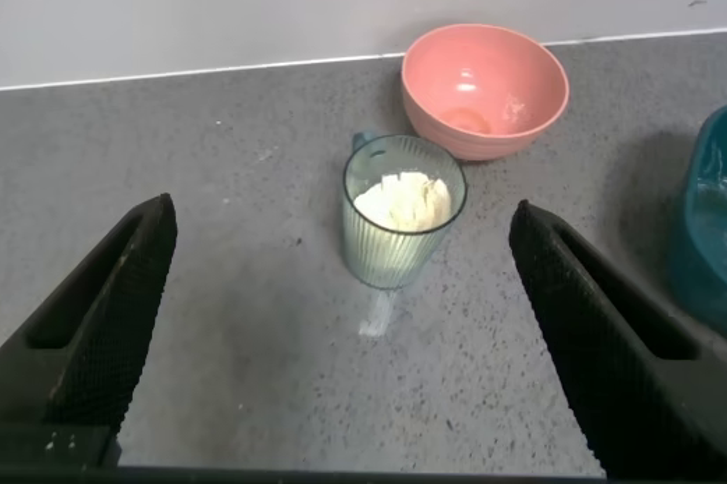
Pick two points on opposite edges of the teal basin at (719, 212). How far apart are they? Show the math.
Physical size: about 16.8 cm
Edge pixels: (711, 115), (711, 327)
Size in pixels = 327 - 115 = 212 px
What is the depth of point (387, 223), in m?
0.35
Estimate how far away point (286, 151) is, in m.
0.46
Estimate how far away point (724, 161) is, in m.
0.40
